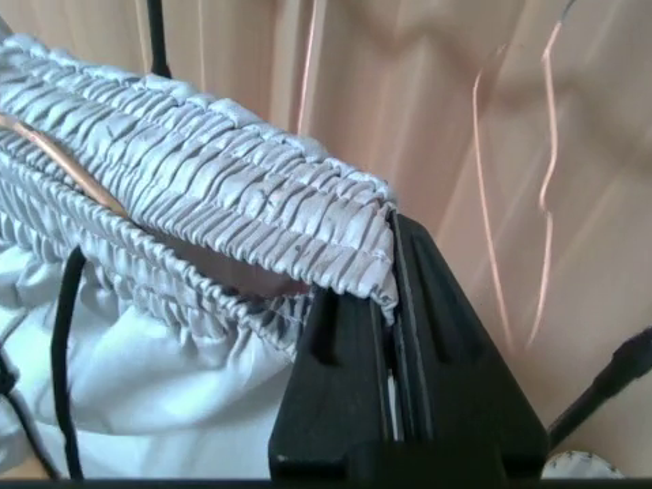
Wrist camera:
nearer to lens (point <351, 22> / point <634, 104>):
point <634, 104>
true distance point <651, 301> to point <565, 120>:
28.9cm
point <532, 333> depth estimate:
72.5cm
point <534, 60> → point <634, 104> length:
12.0cm
